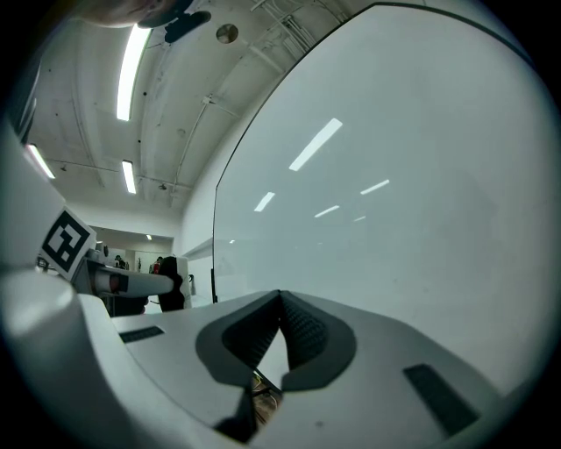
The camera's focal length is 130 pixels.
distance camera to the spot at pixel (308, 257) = 6.9 in
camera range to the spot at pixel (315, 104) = 7.4 in
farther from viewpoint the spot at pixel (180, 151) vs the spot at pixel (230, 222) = The spot at pixel (180, 151)
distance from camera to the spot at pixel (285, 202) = 9.1 in
